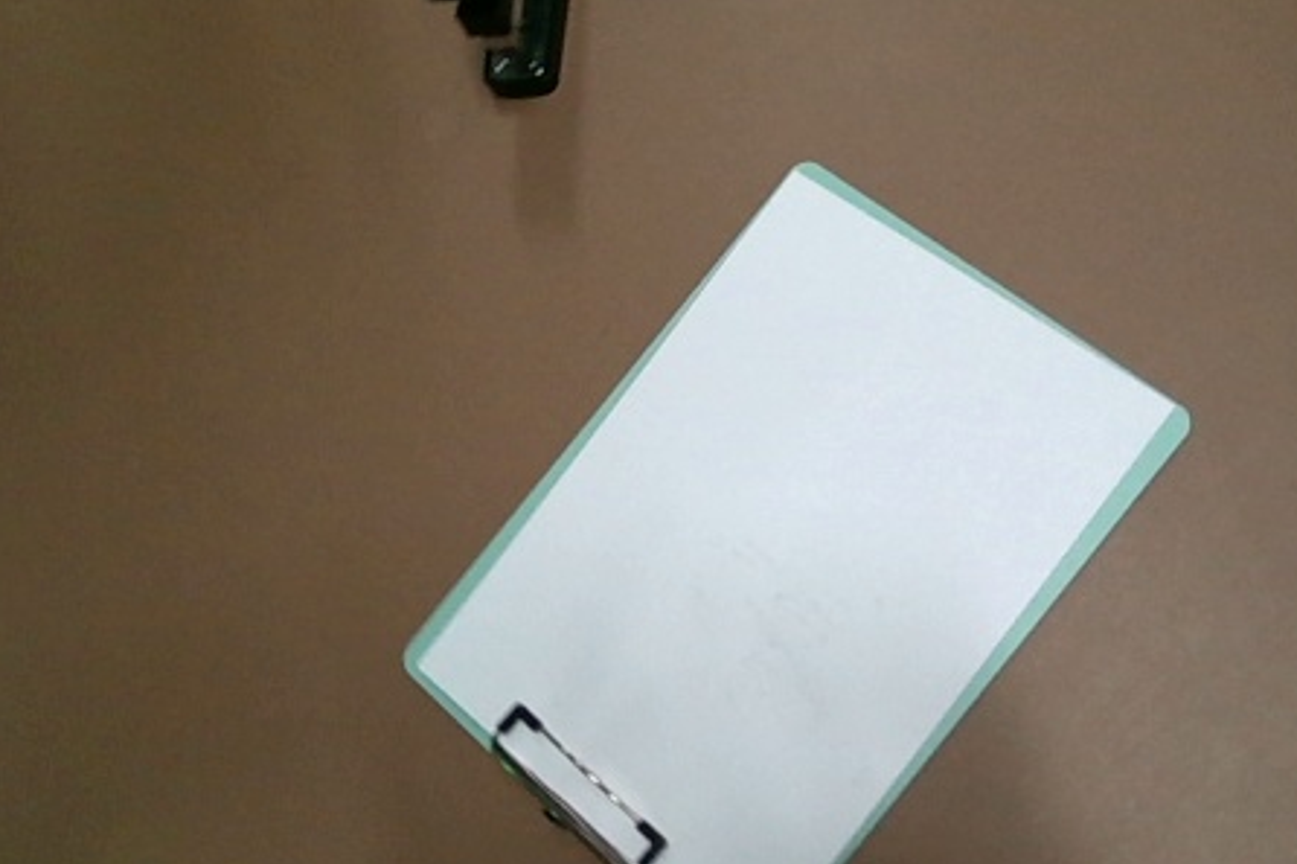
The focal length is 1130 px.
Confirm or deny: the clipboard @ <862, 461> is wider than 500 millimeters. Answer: Nope
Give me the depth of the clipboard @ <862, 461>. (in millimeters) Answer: 503 millimeters
